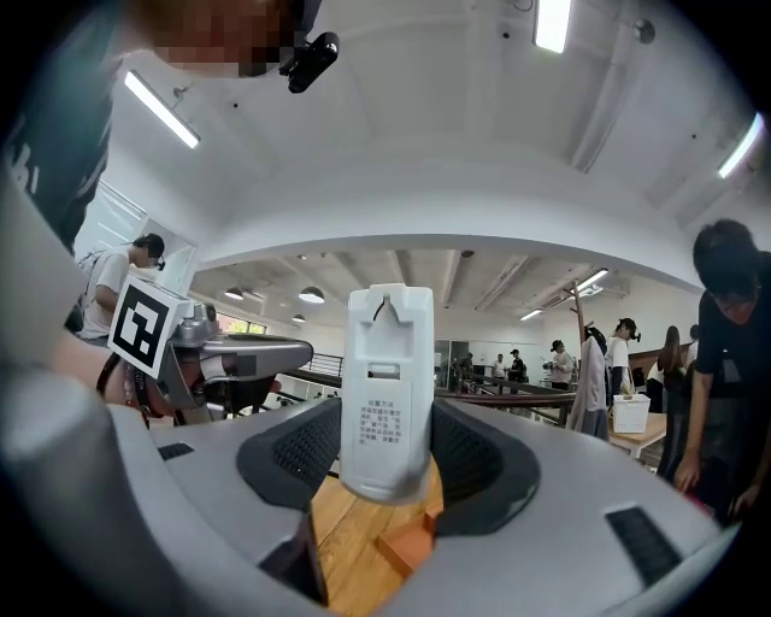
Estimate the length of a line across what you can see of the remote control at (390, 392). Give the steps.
True size ≈ 4.8 cm
Edge pixels: (342, 390), (433, 395)
Size in the image = √((433 - 342)² + (395 - 390)²) = 91 px
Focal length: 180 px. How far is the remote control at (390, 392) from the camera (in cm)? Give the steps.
Distance = focal length · true size / size in the image = 180 · 4.8 / 91 = 9.5 cm
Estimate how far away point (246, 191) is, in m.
2.39
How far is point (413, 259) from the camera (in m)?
4.67
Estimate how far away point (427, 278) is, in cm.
563.8
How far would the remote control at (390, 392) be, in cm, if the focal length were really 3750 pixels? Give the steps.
Distance = focal length · true size / size in the image = 3750 · 4.8 / 91 = 197.8 cm
